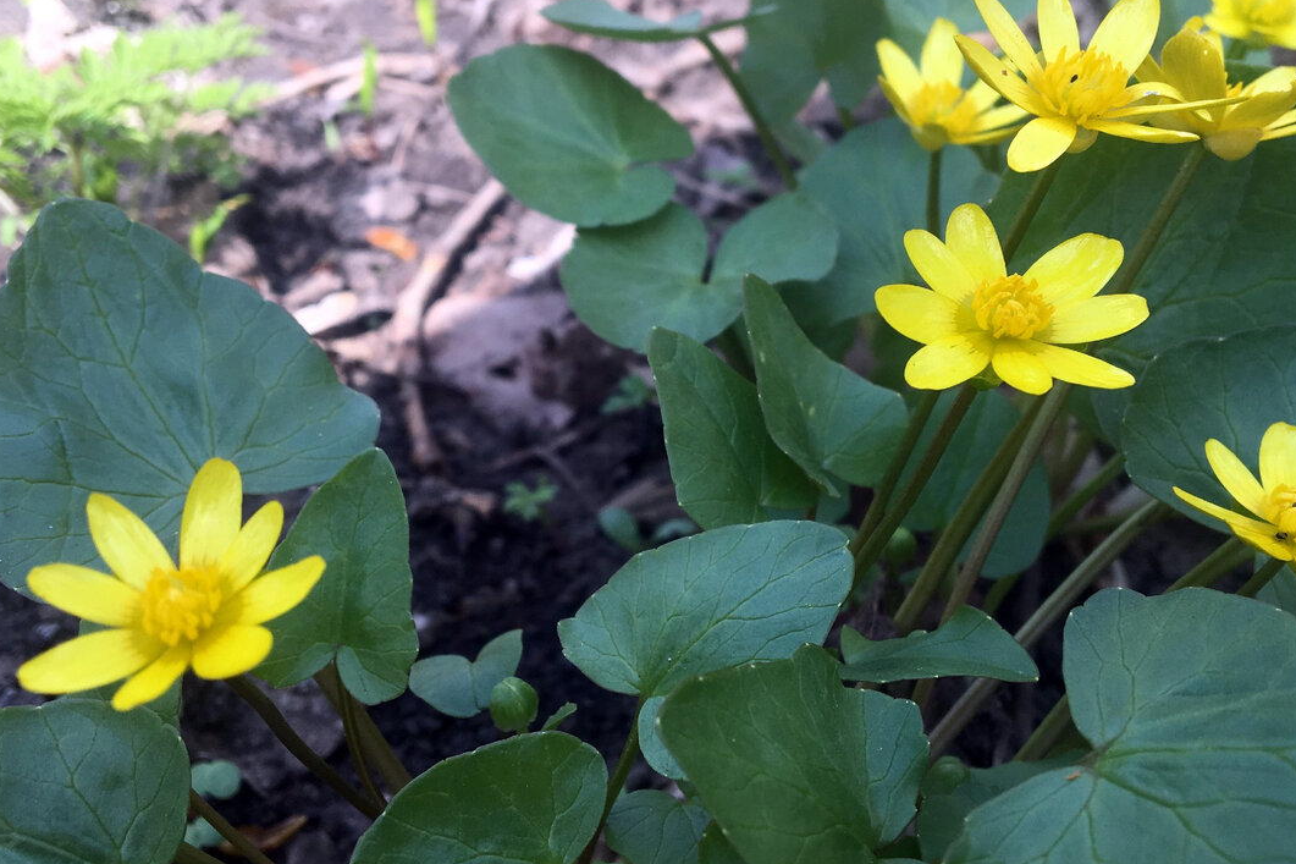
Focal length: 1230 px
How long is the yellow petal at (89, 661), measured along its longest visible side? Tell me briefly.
Somewhere around 0.014 m.
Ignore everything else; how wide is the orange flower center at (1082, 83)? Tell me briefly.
My estimate is 0.011 m.
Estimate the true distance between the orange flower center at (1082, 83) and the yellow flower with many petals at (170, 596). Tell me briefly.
It's about 0.115 m.
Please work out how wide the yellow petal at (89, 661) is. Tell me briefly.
Looks like 0.005 m.
